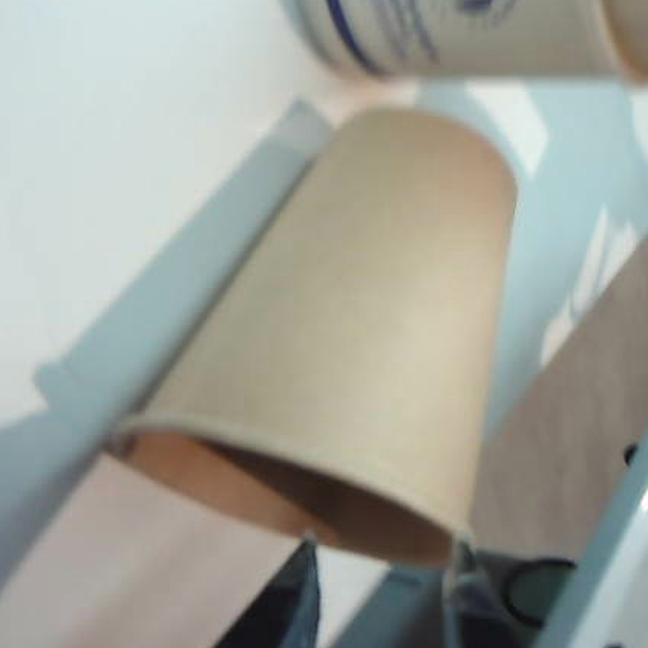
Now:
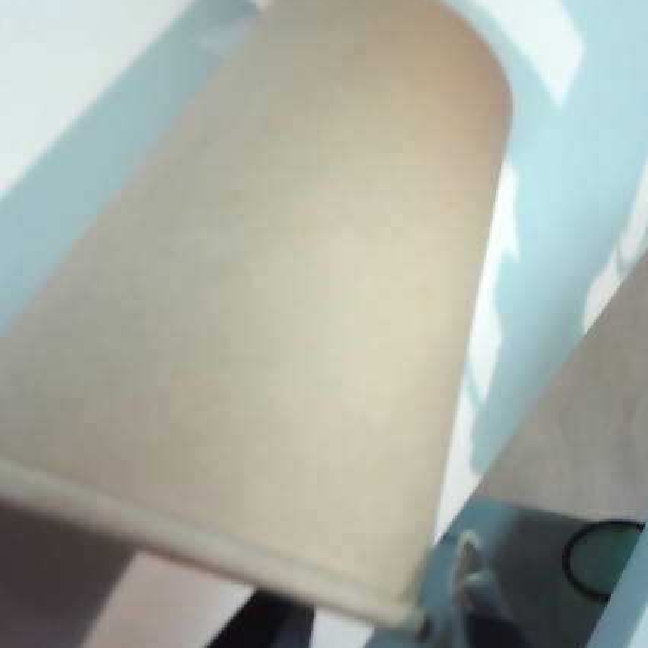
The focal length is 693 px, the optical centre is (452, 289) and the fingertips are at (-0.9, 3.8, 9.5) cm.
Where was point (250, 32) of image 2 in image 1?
[331, 149]
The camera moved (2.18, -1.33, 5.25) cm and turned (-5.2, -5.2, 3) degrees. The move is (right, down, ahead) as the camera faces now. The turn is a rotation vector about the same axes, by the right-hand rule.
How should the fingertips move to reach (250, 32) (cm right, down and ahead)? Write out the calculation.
Match in image 1: (331, 149)
Lens distortion: small
Corrected for the turn = (331, 149) rotated by (5.2, 5.2, -3) degrees = (384, 89)
Parallax in x = 384 - 250 = 134 px
Pixels from centre = 384 - 452 = -68 px
Depth = (focal length * move right - pixels from centre * move ahead) / parallax = (693 * 2.18 - (-68) * 5.25) / 134 = (1510.74 - (-357)) / 134 = 1867.74 / 134 = 13.9 cm
Right of the camera = (x - centre x) * depth / focal length = (250 - 452) * 13.9 / 693 = -4.1 cm
Down from the camera = (y - centre y) * depth / focal length = (32 - 289) * 13.9 / 693 = -5.2 cm
From the fingertips = (right, down, depth) - fingertips = (-4.1, -5.2, 13.9) - (-0.9, 3.8, 9.5) = (-3.2, -9.0, 4.4) cm
Between the fingers? no
